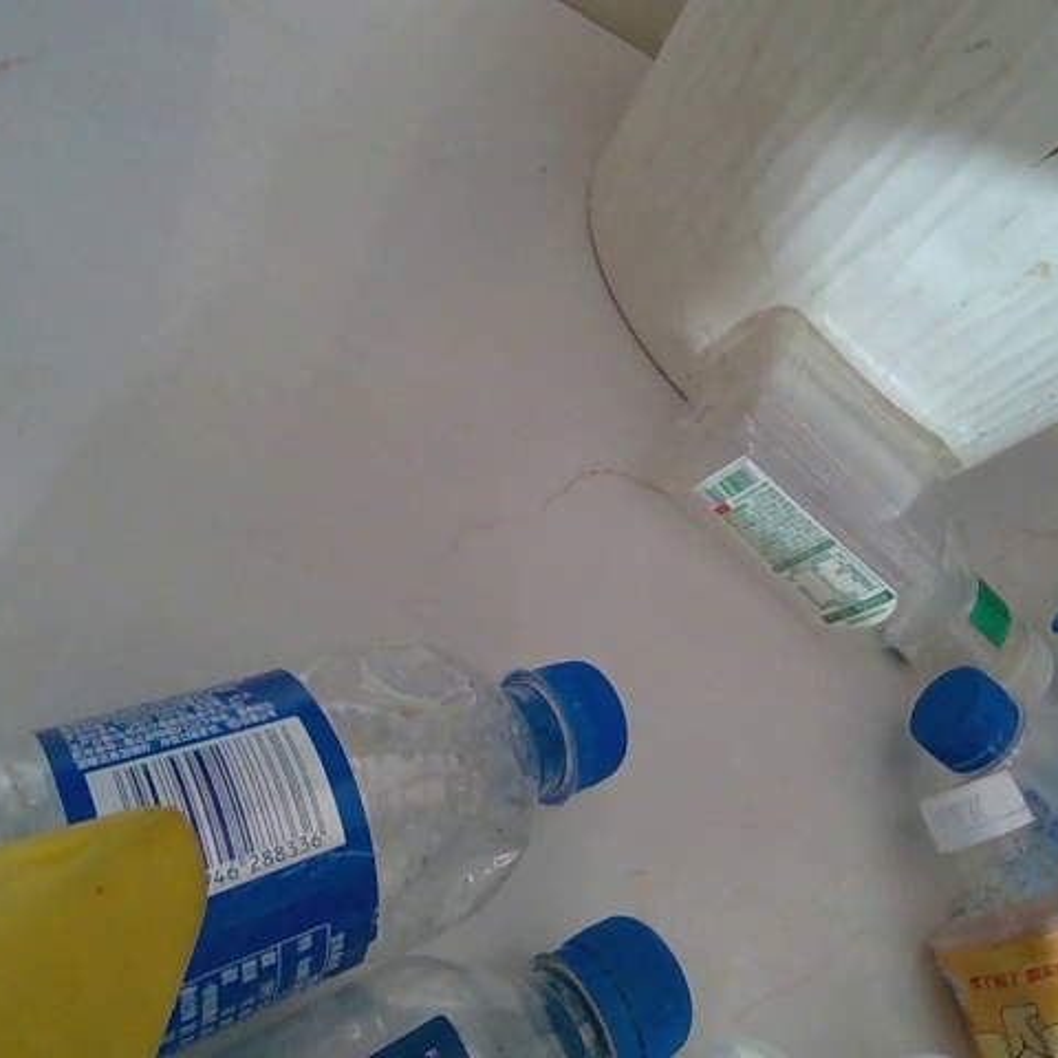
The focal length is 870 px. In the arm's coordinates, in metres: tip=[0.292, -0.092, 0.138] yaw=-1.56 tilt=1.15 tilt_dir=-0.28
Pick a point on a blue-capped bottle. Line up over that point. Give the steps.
Blue-capped bottle: pixel (360, 792)
Spot straight below the gripper: (380, 960)
Gap right in the picture: about -0.013 m
Gap up in the picture: about 0.023 m
Picture right, in the arm's axes = (cos(yaw), sin(yaw)) = (cos(-1.56), sin(-1.56)) = (0.011, -1.000)
Picture up, in the arm's axes = (-sin(yaw), cos(yaw)) = (1.000, 0.011)
Move = gap right * picture right + gap up * picture up = -0.013 * (0.011, -1.000) + 0.023 * (1.000, 0.011) = (0.023, 0.013) m
Target = tip + move = (0.292, -0.092) + (0.023, 0.013) = (0.315, -0.079) m
Distance to move = sqrt(0.023^2 + 0.013^2) = 0.026 m
Lined up to begin with (within 0.02 m)? 0.026 >= 0.02, so no
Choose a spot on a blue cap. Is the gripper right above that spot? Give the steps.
Blue cap: pixel (966, 721)
Spot straight below the gripper: (380, 960)
Gap right in the picture: about 0.182 m
Gap up in the picture: about 0.085 m
Picture right, in the arm's axes = (cos(yaw), sin(yaw)) = (cos(-1.56), sin(-1.56)) = (0.011, -1.000)
Picture up, in the arm's axes = (-sin(yaw), cos(yaw)) = (1.000, 0.011)
Move = gap right * picture right + gap up * picture up = 0.182 * (0.011, -1.000) + 0.085 * (1.000, 0.011) = (0.087, -0.181) m
Target = tip + move = (0.292, -0.092) + (0.087, -0.181) = (0.379, -0.273) m
Distance to move = sqrt(0.087^2 + (-0.181)^2) = 0.201 m
Lined up (within 0.02 m)? 0.201 >= 0.02, so no
